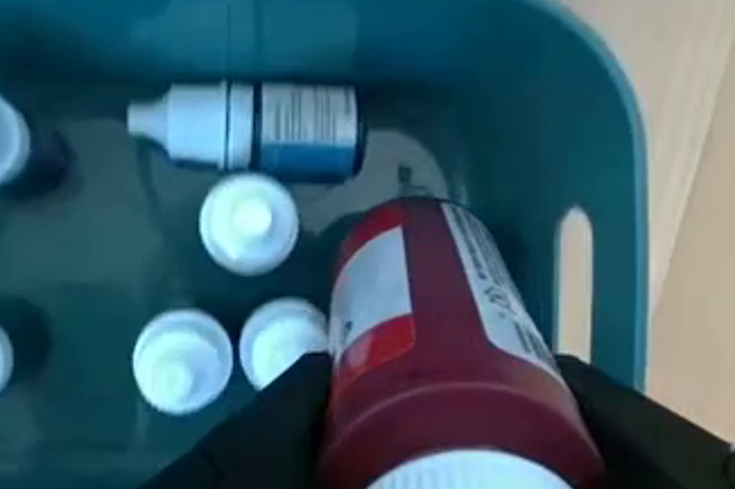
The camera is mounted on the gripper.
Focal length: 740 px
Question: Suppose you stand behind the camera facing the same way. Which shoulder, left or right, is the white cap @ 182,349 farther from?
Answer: right

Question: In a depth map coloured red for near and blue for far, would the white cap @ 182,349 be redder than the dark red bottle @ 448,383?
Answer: no

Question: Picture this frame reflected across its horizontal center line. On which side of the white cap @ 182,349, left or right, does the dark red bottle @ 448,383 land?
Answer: right

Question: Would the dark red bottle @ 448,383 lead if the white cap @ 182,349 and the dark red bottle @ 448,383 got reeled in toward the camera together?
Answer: yes

